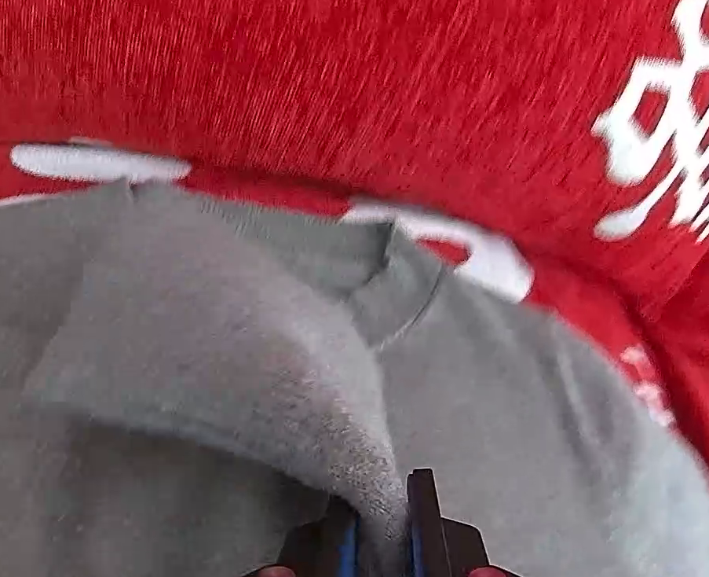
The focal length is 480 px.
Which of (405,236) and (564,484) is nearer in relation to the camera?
(564,484)

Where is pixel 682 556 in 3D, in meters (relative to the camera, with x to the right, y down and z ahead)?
(0.208, 0.163, 0.218)

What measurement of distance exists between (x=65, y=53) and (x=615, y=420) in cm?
35.2

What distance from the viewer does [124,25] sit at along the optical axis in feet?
0.572

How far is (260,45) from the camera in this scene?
19.3 centimetres

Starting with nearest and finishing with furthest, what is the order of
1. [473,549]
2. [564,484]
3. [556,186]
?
1. [473,549]
2. [564,484]
3. [556,186]

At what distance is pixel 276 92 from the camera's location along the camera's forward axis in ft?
0.702

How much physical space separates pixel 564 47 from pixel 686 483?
0.290 metres

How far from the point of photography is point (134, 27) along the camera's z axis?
0.176m

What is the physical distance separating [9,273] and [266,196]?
5.57 inches

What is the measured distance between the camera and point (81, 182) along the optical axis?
22.8 cm

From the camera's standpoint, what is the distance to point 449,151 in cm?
24.7

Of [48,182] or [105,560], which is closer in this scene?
[105,560]

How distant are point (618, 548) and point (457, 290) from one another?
16.8 centimetres

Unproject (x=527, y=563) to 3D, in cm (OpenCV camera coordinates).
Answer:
(7.6, 12.0, 17.9)

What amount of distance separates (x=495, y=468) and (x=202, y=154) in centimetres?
22.3

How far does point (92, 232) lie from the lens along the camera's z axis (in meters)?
0.197

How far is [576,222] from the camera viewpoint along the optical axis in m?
0.291

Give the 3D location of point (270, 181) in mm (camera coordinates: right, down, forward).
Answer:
(-48, -62, 271)

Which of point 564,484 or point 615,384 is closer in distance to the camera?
point 564,484

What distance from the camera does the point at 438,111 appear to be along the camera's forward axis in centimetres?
22.3

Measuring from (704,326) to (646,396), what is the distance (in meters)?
0.146

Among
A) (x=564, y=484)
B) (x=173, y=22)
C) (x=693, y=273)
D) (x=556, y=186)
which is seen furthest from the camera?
(x=693, y=273)
